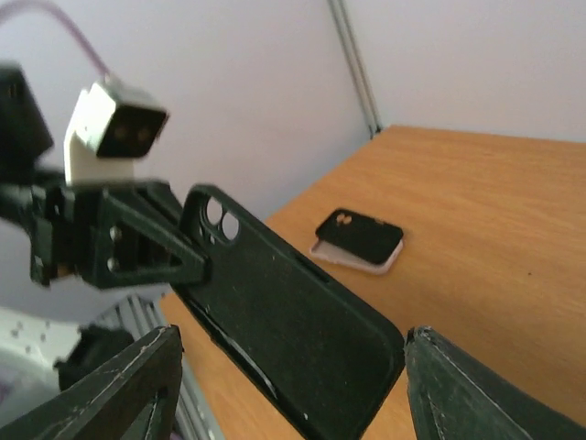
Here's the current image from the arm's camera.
Horizontal and vertical move so the jaws point at the black phone case @ (314,347) (centimeters)?
right: 1.0 cm, down: 5.2 cm

How far is it, along the gripper's heading, from the fingertips to the black phone case @ (314,347) (centimeters)?
5.0 cm

